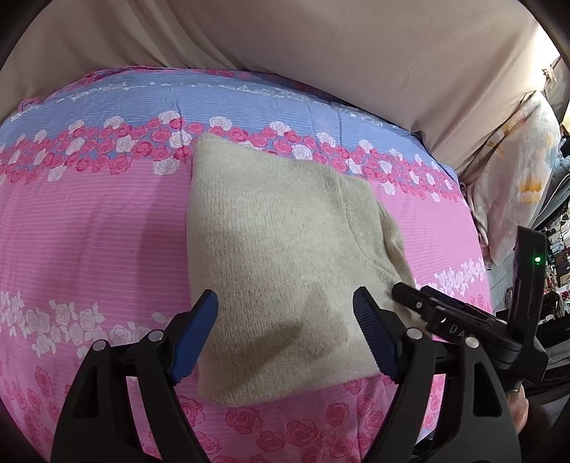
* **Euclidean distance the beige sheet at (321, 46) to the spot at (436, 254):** 17.8 in
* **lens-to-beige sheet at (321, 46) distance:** 11.8 in
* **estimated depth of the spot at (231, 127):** 12.3 in
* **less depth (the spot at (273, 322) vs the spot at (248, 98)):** the spot at (273, 322)
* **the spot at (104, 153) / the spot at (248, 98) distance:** 11.0 in
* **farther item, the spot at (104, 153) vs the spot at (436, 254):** the spot at (436, 254)
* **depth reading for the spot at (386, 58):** 12.0 in
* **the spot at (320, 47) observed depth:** 11.9 in
